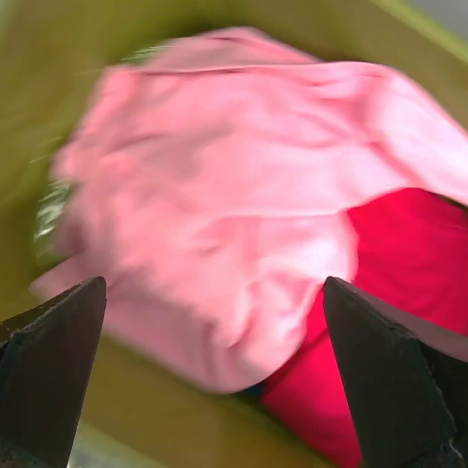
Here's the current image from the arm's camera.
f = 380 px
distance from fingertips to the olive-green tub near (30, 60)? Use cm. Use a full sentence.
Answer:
Right now, the olive-green tub is 18.7 cm from the gripper tips.
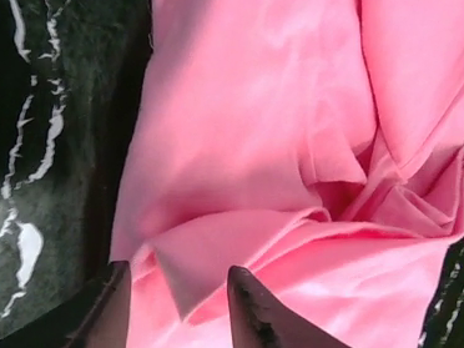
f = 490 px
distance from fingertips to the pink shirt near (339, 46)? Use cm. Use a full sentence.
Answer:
Right now, the pink shirt is 11.7 cm from the gripper tips.
